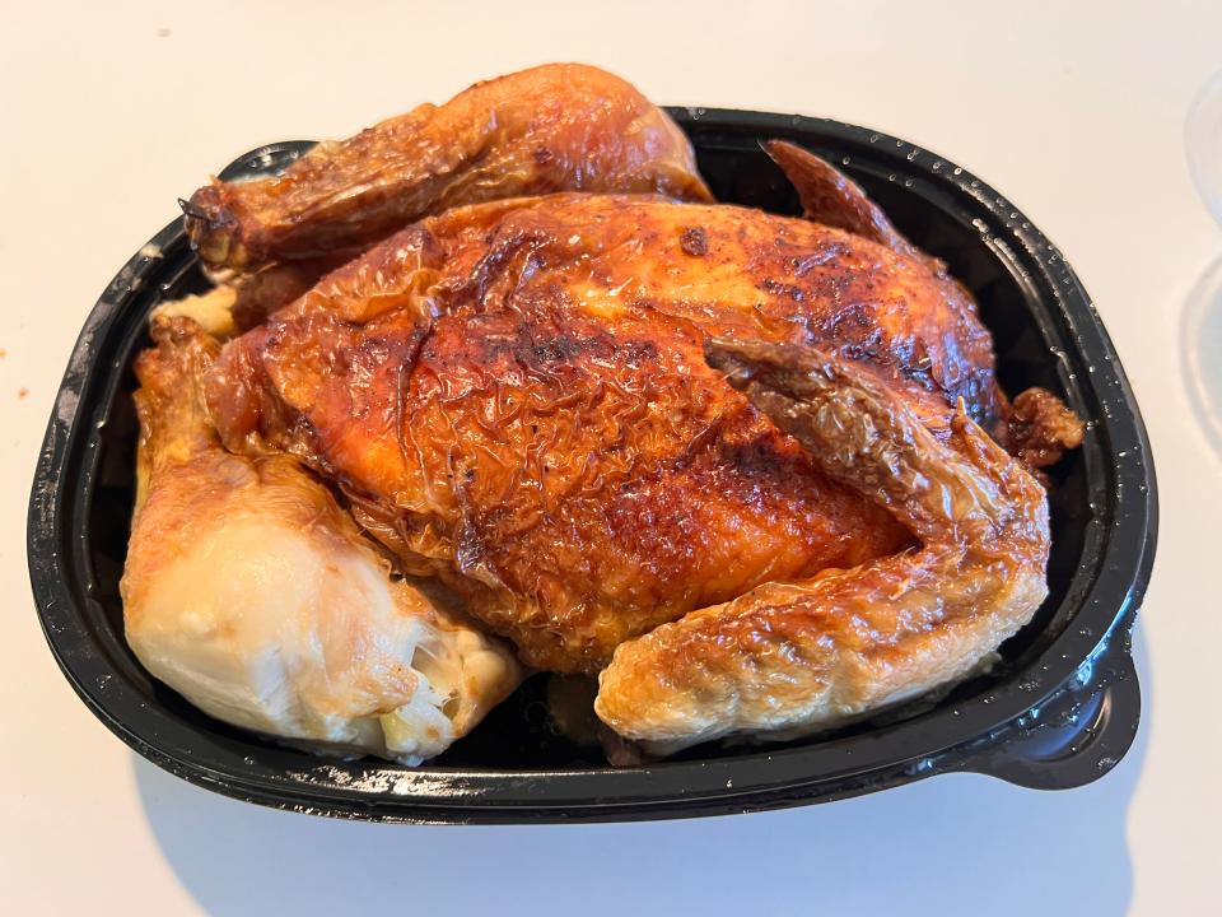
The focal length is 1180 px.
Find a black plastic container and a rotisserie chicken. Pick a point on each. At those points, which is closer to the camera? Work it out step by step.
Black plastic container: at (517, 743), depth ≈ 28.7 cm
Rotisserie chicken: at (630, 412), depth ≈ 25.6 cm
Comparison: 25.6 < 28.7
Answer: rotisserie chicken
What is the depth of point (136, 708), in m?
0.26
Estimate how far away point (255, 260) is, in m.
0.30
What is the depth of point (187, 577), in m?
0.24
